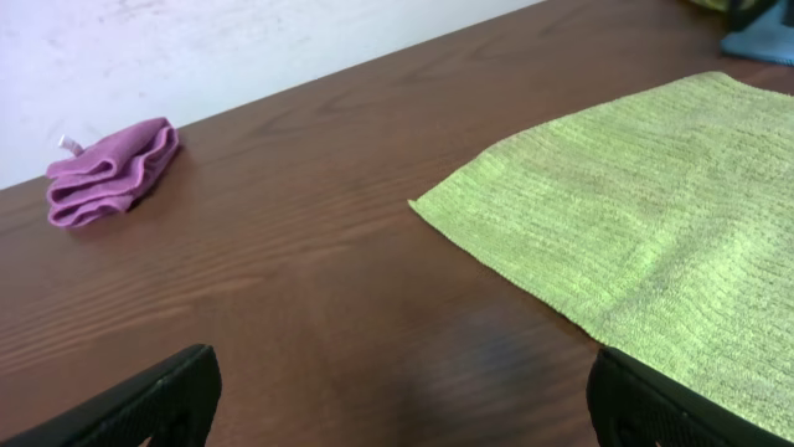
- Could you estimate how far the green cloth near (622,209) is from the fingertips of the gripper?
- The green cloth is 10.1 inches away.
